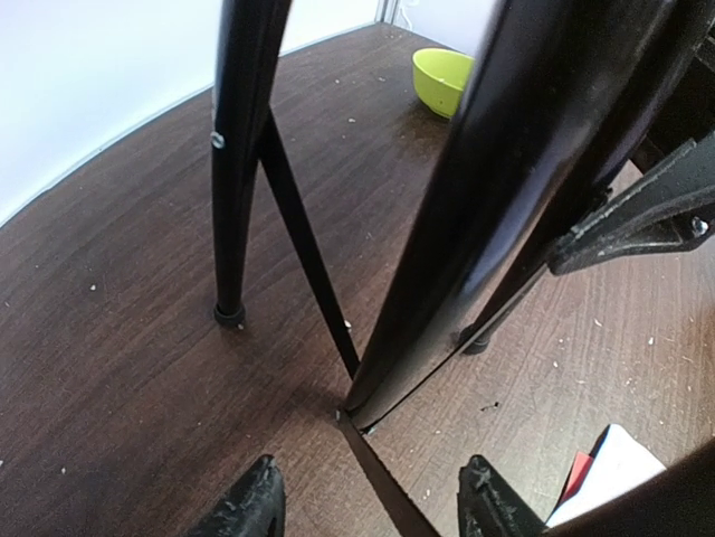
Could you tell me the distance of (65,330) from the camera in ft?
0.63

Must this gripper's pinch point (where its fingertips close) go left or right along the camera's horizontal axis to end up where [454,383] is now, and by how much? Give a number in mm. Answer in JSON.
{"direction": "right", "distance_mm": 53}

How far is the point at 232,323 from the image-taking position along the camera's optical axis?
0.22m

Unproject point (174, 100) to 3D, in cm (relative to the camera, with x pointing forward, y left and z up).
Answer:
(34.3, 21.1, 19.7)

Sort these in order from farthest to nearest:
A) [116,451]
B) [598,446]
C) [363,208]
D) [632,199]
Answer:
[363,208]
[598,446]
[116,451]
[632,199]

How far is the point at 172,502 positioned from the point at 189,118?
1.098ft

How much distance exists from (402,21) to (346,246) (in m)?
0.58

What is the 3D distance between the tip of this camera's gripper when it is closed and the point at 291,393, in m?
0.12

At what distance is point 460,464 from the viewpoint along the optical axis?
0.20 m

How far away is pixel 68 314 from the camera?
19.8 centimetres

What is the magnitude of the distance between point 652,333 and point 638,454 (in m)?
0.12

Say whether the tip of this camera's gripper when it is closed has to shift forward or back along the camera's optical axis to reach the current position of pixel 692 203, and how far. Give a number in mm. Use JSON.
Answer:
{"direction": "back", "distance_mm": 18}

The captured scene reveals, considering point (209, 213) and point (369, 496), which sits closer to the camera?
point (369, 496)

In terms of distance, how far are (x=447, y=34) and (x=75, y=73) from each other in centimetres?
58.8

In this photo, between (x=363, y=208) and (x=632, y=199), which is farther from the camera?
(x=363, y=208)

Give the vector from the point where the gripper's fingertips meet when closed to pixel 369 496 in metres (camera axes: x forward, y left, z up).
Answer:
(0.086, 0.000, -0.063)

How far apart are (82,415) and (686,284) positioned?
0.57 metres

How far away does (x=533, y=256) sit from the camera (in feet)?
0.39

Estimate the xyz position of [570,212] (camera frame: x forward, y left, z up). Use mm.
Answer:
(100, -61, 20)

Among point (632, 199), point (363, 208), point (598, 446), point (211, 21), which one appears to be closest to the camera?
point (632, 199)

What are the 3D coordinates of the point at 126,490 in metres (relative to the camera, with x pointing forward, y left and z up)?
(0.153, 0.130, -0.114)

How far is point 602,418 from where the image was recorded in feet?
0.73

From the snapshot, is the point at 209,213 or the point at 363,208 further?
the point at 363,208

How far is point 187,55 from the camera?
33.1 cm

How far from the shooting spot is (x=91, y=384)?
0.18m

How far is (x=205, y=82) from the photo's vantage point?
0.37m

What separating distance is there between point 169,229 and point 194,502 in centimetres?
18.6
